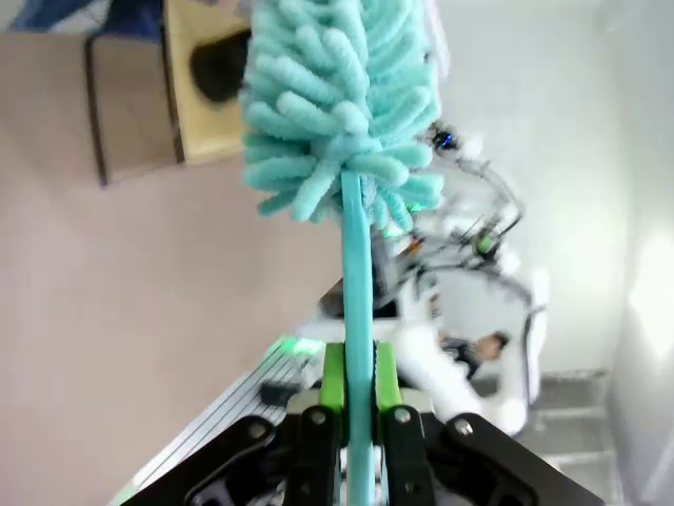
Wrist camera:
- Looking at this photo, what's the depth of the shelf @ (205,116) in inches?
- In camera coordinates, the shelf @ (205,116) has a depth of 14.9 inches.
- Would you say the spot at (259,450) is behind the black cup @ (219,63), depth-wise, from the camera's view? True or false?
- false
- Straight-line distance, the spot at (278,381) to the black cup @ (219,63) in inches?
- Measured point to point, the spot at (278,381) and the black cup @ (219,63) are 32.2 inches apart.
